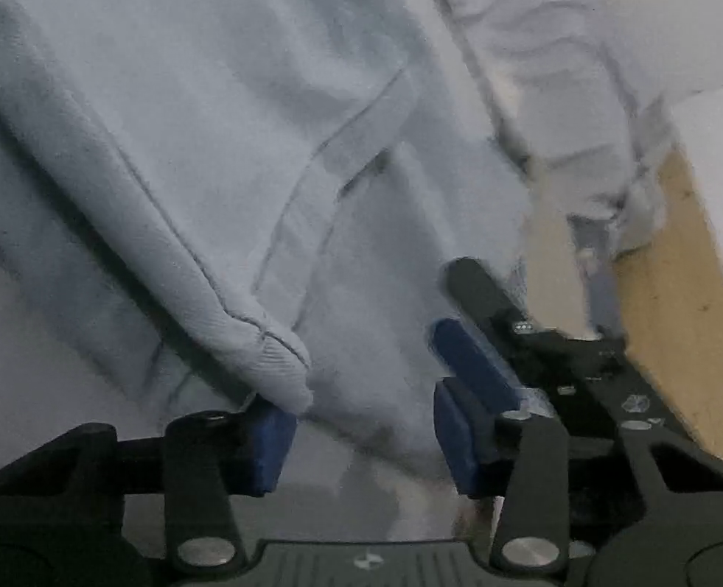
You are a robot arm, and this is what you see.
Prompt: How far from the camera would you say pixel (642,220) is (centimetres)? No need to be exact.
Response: 104 centimetres

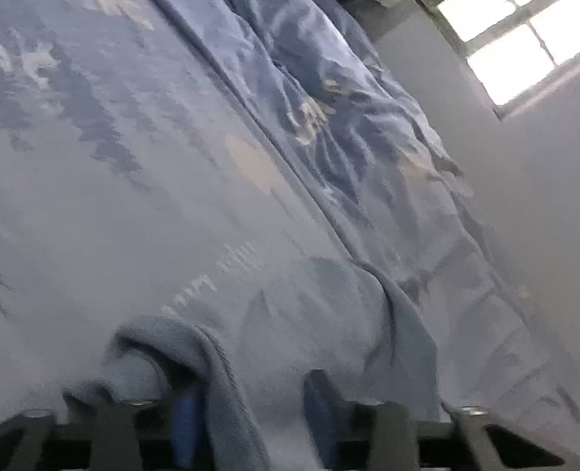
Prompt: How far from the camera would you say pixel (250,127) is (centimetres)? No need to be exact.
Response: 61 centimetres

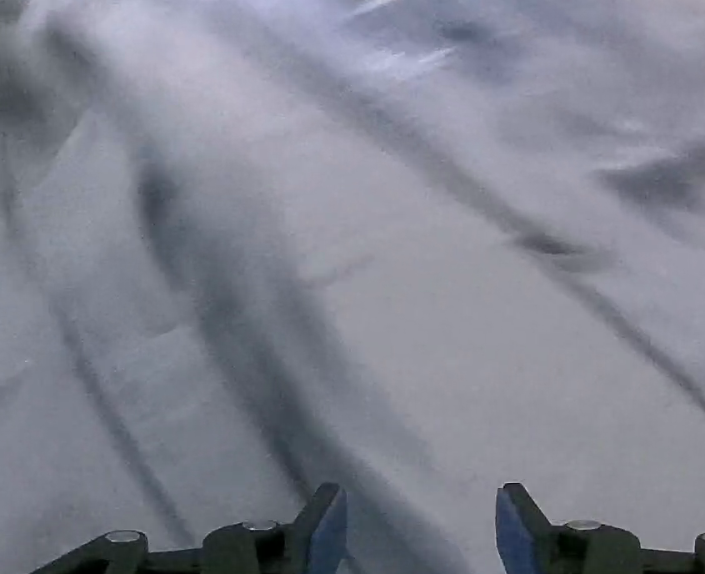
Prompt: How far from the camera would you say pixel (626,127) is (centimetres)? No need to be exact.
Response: 52 centimetres

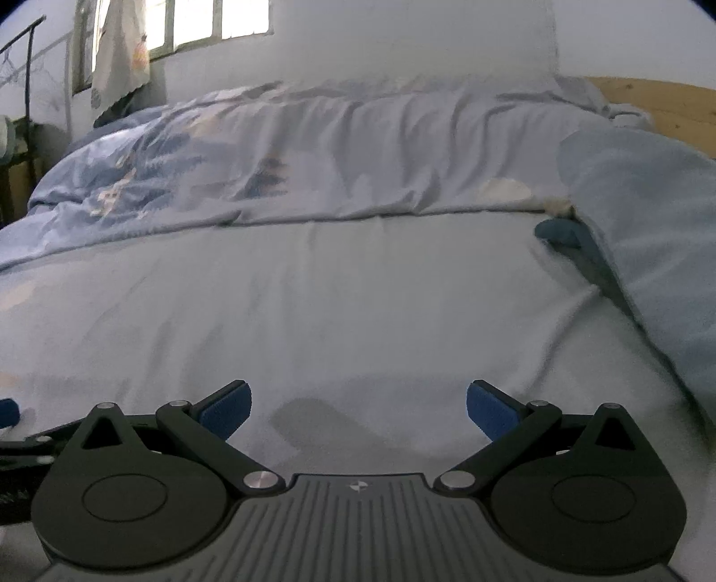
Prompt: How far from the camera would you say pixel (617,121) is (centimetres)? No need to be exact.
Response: 53 centimetres

